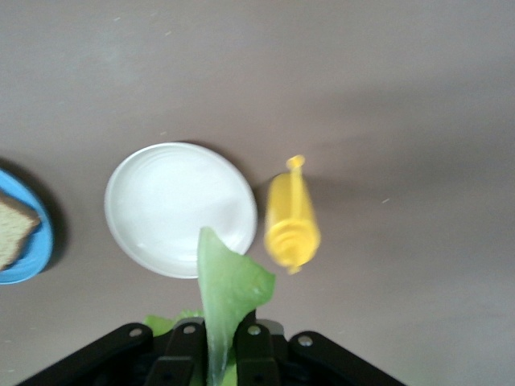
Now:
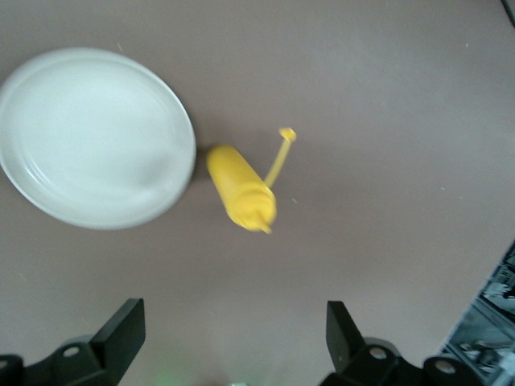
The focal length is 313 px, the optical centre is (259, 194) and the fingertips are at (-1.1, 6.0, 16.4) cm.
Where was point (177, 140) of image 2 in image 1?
[233, 186]
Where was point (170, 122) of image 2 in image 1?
[220, 174]
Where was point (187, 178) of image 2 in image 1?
[254, 216]
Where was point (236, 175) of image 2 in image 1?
[277, 212]
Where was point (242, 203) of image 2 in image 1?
[276, 243]
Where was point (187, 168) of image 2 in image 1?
[250, 208]
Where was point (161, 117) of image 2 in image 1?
[211, 173]
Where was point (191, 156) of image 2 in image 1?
[250, 196]
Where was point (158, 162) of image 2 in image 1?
[228, 209]
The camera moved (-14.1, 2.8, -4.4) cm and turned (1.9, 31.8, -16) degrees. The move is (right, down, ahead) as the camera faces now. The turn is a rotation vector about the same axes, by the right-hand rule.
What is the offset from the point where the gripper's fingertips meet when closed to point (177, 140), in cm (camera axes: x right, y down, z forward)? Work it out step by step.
In image 1: (233, 186)
Lens distortion: small
With the camera's turn undone = (233, 186) rotated by (-1.9, -31.8, 16) degrees = (33, 159)
Shift in x = 33 - 177 = -144 px
Pixels from centre = 33 - 259 = -226 px
Depth = (focal length × move right - pixels from centre × move ahead) / shift = (313 × (-14.1) - (-226) × (-4.4)) / (-144) = (-4413.3 - 994.4) / (-144) = -5407.7 / (-144) = 37.6 cm
Right of the camera = (x - centre x) × depth / focal length = (177 - 259) × 37.6 / 313 = -9.9 cm
Down from the camera = (y - centre y) × depth / focal length = (140 - 194) × 37.6 / 313 = -6.5 cm
From the fingertips = (right, down, depth) - fingertips = (-9.9, -6.5, 37.6) - (-1.1, 6.0, 16.4) = (-8.8, -12.5, 21.2) cm
Between the fingers? no
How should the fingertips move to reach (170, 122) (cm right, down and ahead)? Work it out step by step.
In image 1: (220, 174)
Lens distortion: small
With the camera's turn undone = (220, 174) rotated by (-1.9, -31.8, 16) degrees = (18, 139)
Shift in x = 18 - 170 = -152 px
Pixels from centre = 18 - 259 = -241 px
Depth = (focal length × move right - pixels from centre × move ahead) / shift = (313 × (-14.1) - (-241) × (-4.4)) / (-152) = (-4413.3 - 1060.4) / (-152) = -5473.7 / (-152) = 36.0 cm
Right of the camera = (x - centre x) × depth / focal length = (170 - 259) × 36.0 / 313 = -10.2 cm
Down from the camera = (y - centre y) × depth / focal length = (122 - 194) × 36.0 / 313 = -8.3 cm
From the fingertips = (right, down, depth) - fingertips = (-10.2, -8.3, 36.0) - (-1.1, 6.0, 16.4) = (-9.1, -14.3, 19.6) cm
Between the fingers? no
